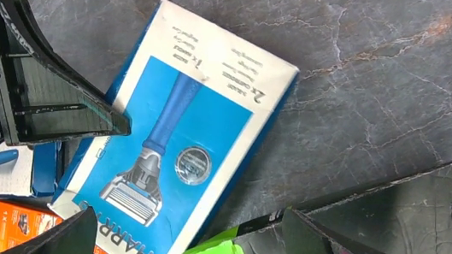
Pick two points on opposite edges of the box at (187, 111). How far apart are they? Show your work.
True span: about 18.7 cm
Edge pixels: (107, 252), (232, 34)
Span in pixels = sqrt((232 - 107)^2 + (252 - 34)^2) = 251 px
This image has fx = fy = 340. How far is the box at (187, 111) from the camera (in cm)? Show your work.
Depth = focal length * true span / span in pixels = 340 * 18.7 / 251 = 25.3 cm
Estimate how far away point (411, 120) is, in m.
0.221
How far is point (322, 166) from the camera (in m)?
0.244
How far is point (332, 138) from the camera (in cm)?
24.1
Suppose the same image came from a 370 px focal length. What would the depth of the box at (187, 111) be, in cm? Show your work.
Depth = focal length * true span / span in pixels = 370 * 18.7 / 251 = 27.6 cm
